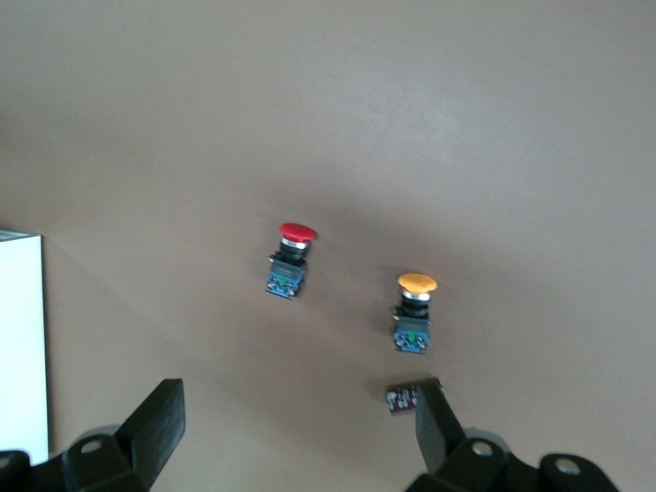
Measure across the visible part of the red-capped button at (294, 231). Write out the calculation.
True span ≈ 3.8 cm
Endpoints: (280, 229), (315, 235)
Apparent span = √((315 − 280)² + (235 − 229)²) = 36 px
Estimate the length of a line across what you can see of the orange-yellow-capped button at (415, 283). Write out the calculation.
True span ≈ 3.9 cm
Endpoints: (399, 283), (437, 283)
Apparent span = 437 − 399 = 38 px
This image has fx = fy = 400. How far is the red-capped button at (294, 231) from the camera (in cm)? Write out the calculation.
Distance from the camera = focal length × true span ÷ apparent span = 400 × 3.8 ÷ 36 = 42.2 cm
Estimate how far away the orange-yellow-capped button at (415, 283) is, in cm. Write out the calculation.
Distance from the camera = focal length × true span ÷ apparent span = 400 × 3.9 ÷ 38 = 41.1 cm
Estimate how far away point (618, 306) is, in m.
0.398
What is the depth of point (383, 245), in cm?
43.1
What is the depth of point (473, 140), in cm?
39.4
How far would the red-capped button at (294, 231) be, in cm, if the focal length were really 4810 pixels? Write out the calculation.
Distance from the camera = focal length × true span ÷ apparent span = 4810 × 3.8 ÷ 36 = 507.7 cm
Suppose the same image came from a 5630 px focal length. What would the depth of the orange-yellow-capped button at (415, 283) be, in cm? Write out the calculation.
Distance from the camera = focal length × true span ÷ apparent span = 5630 × 3.9 ÷ 38 = 577.8 cm
